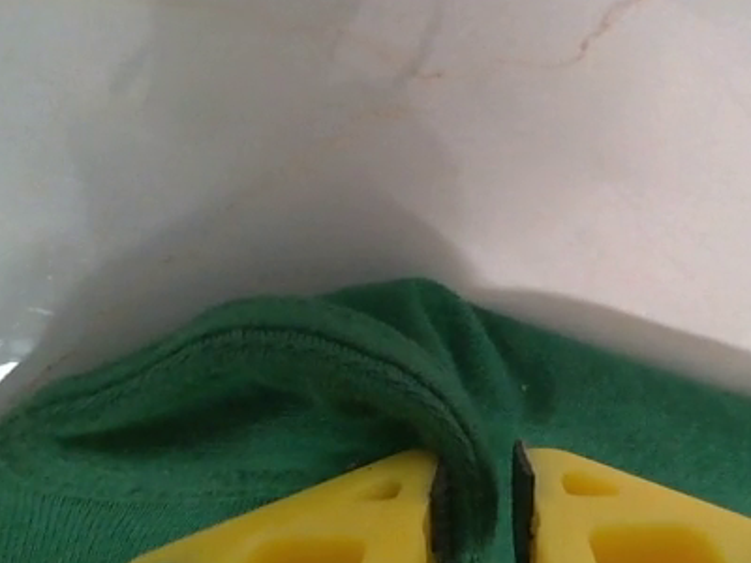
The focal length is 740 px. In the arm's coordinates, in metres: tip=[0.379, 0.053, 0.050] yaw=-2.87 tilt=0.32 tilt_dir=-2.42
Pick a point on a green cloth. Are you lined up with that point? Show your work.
Green cloth: at (267, 398)
Going straight down, the gripper lands at: (482, 485)
Error right in the image ≈ -0.025 m
Error up in the image ≈ 0.006 m
Image right, in the arm's axes = (cos(yaw), sin(yaw)) = (cos(-2.87), sin(-2.87)) = (-0.963, -0.268)
Image up, in the arm's axes = (-sin(yaw), cos(yaw)) = (0.268, -0.963)
Move = error right · image right + error up · image up = -0.025 · (-0.963, -0.268) + 0.006 · (0.268, -0.963) = (0.026, 0.001) m
Goal = tip + move = (0.379, 0.053) + (0.026, 0.001) = (0.405, 0.054) m
Length of the move = √(0.026² + 0.001²) = 0.026 m
Lined up (within 0.02 m)? 0.026 ≥ 0.02, so no
